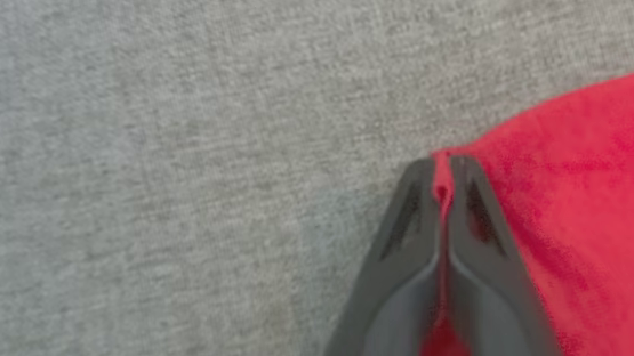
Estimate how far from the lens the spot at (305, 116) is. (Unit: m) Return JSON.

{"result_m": 0.095}

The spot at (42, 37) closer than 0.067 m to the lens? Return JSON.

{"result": false}

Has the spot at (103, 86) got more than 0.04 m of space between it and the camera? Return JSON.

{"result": true}

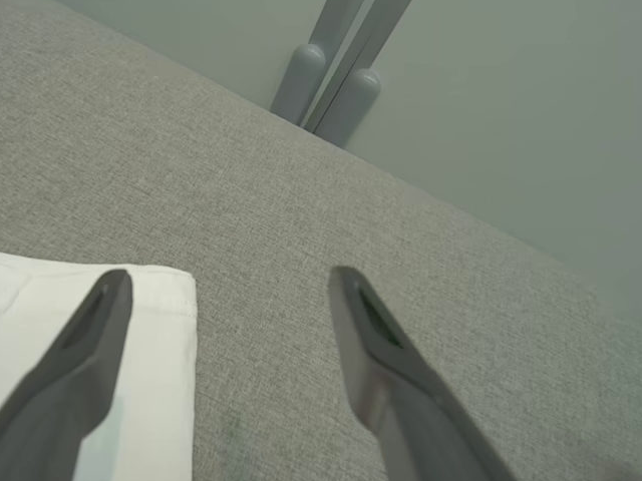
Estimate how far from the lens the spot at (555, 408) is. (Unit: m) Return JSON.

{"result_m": 0.277}

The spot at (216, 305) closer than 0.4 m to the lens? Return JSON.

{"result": true}

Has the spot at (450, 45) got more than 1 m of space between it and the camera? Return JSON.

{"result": false}

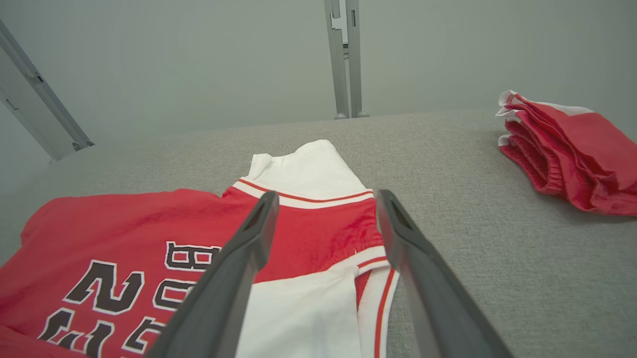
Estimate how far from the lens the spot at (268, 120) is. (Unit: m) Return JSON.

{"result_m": 0.791}

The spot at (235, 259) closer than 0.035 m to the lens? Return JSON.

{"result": false}

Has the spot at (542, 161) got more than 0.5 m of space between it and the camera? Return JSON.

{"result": false}

